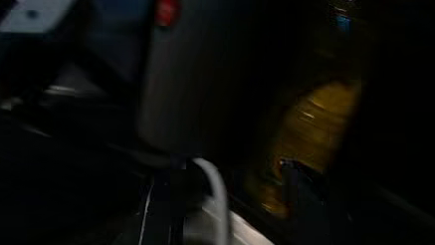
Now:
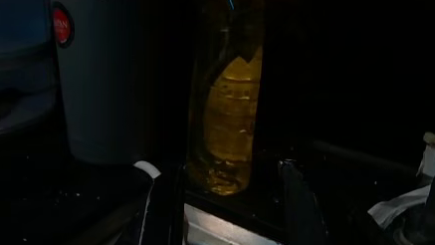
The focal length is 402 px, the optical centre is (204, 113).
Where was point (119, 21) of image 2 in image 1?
[223, 19]
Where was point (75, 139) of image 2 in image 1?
[145, 120]
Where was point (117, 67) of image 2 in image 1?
[208, 62]
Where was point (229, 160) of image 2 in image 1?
hidden
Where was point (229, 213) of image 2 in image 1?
[277, 236]
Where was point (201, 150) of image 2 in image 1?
[264, 166]
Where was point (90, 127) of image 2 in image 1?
[163, 113]
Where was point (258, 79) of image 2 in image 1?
[347, 113]
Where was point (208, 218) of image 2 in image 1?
[255, 235]
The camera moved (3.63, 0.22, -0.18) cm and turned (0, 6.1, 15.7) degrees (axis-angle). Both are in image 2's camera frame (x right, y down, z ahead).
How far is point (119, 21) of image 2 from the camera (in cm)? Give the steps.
Same point in image 1: (223, 19)
Lens distortion: small
With the camera's turn undone = (223, 19) rotated by (0, -6.1, -15.7) degrees = (154, 23)
Parallax in x = 154 - 119 = 35 px
Pixels from centre = 154 - 204 = -50 px
Depth = (focal length × move right - pixels from centre × move ahead) / parallax = (402 × 3.63 - (-50) × (-0.18)) / 35 = (1459.26 - 9) / 35 = 1450.26 / 35 = 41.4 cm
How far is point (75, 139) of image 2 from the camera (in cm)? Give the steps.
Same point in image 1: (145, 120)
Lens distortion: small
With the camera's turn undone = (145, 120) rotated by (0, -6.1, -15.7) degrees = (105, 142)
Parallax in x = 105 - 75 = 30 px
Pixels from centre = 105 - 204 = -99 px
Depth = (focal length × move right - pixels from centre × move ahead) / parallax = (402 × 3.63 - (-99) × (-0.18)) / 30 = (1459.26 - 17.82) / 30 = 1441.44 / 30 = 48.0 cm
